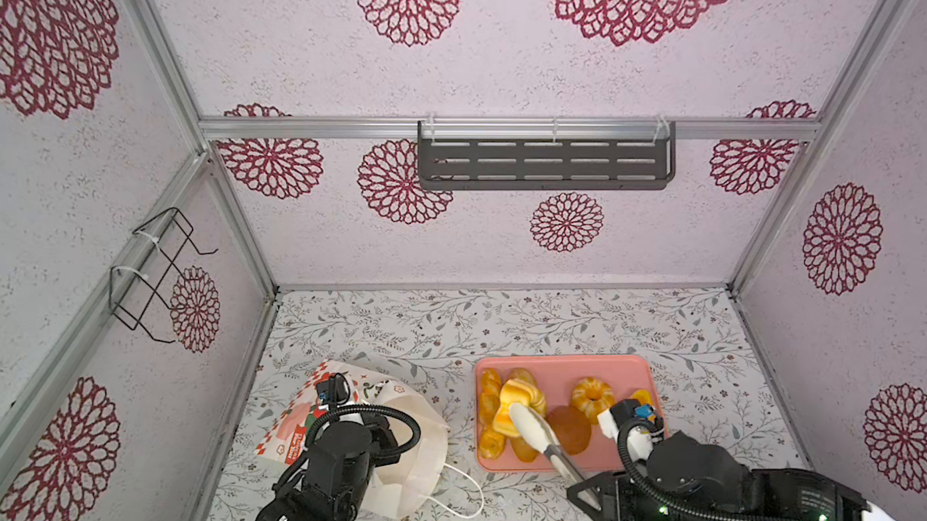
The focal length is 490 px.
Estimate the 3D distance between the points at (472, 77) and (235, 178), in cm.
54.5
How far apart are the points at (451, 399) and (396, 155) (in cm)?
51.6
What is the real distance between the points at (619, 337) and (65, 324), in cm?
100.3
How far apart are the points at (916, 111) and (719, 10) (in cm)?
34.5
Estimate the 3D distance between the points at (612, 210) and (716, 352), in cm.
39.9
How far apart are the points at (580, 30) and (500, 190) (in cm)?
35.2
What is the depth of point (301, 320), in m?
1.18
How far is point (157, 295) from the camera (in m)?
0.79
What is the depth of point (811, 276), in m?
1.03
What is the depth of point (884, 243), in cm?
84.2
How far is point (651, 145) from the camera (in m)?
0.96
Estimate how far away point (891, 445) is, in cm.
82.6
